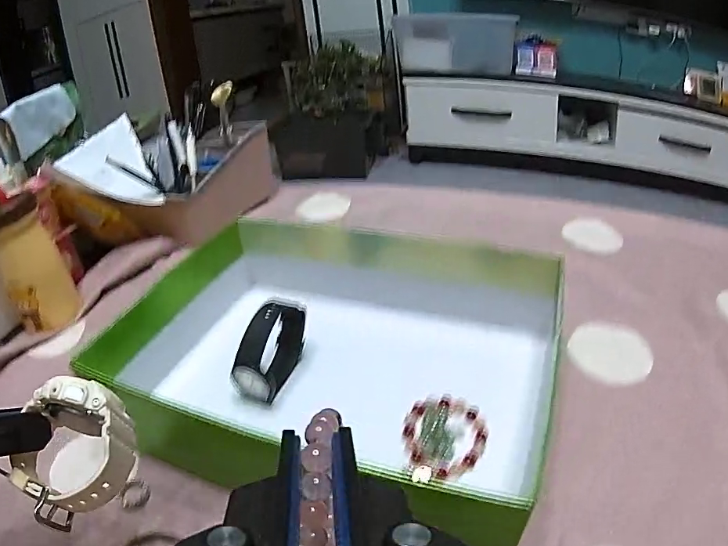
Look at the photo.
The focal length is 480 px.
1. Measure longest side of the watch near (257, 382). Report lengths in metres.
0.071 m.
2. Please compare the watch near (257, 382) and the green box and say which is nearer to the camera.
The green box.
